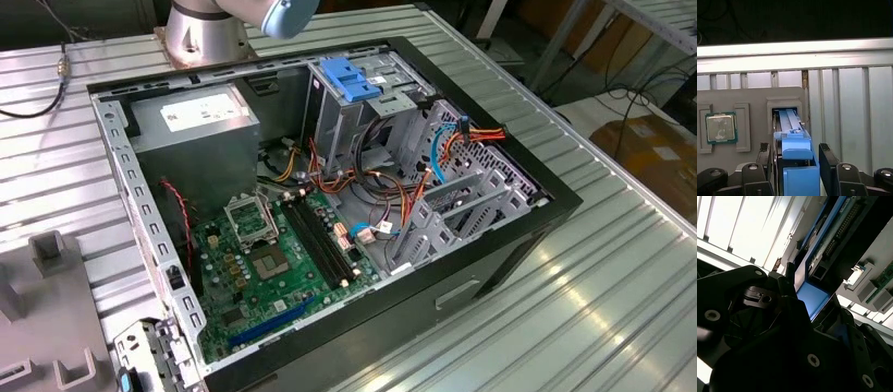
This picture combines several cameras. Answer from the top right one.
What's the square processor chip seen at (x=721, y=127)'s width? 3.6 centimeters, roughly.
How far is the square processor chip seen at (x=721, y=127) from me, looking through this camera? 25.7 centimeters.
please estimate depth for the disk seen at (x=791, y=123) The disk seen at (x=791, y=123) sits about 16.9 centimeters away.
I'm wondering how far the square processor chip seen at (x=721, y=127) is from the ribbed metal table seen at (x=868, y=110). Best guess: 19.0 centimeters.
